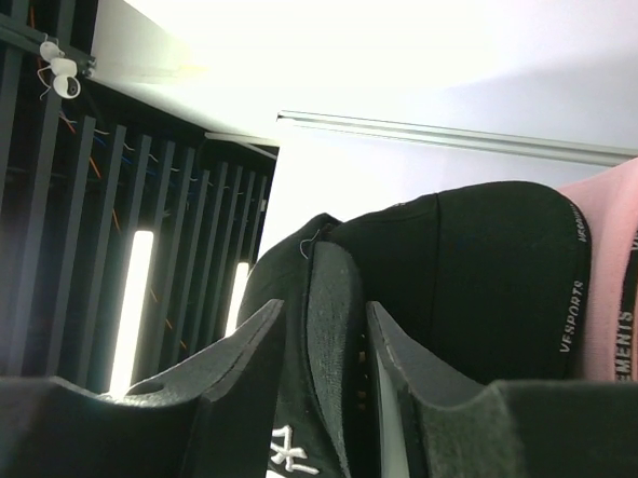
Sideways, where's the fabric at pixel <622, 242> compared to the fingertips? 0.078 m right.
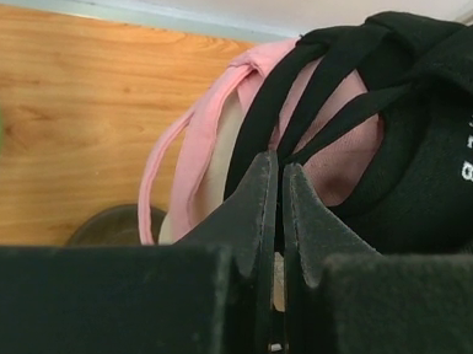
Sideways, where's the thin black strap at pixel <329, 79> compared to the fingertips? 0.019 m right.
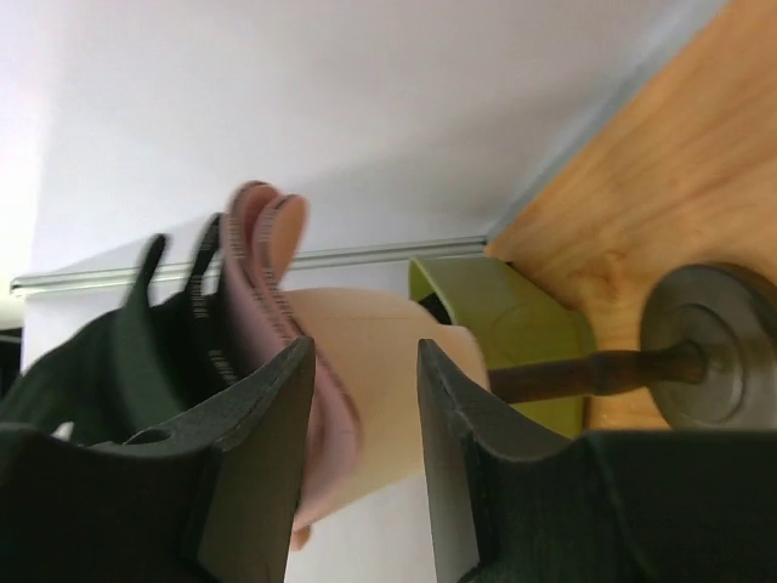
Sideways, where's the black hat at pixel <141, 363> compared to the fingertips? 0.095 m left.
